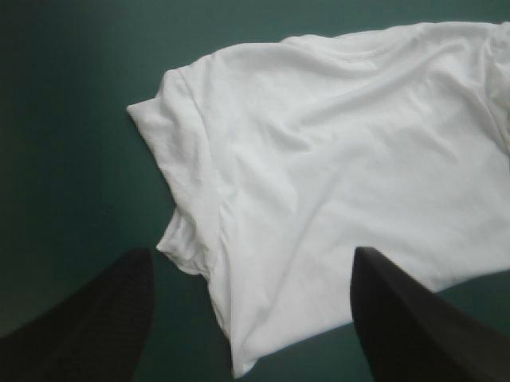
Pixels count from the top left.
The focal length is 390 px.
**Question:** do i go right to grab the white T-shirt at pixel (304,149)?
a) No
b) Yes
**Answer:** b

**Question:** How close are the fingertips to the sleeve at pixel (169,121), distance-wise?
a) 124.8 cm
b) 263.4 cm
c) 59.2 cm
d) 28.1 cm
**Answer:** d

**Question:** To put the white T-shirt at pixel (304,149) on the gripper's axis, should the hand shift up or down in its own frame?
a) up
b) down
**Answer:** b

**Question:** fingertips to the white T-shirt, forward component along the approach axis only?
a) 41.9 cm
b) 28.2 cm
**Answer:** b

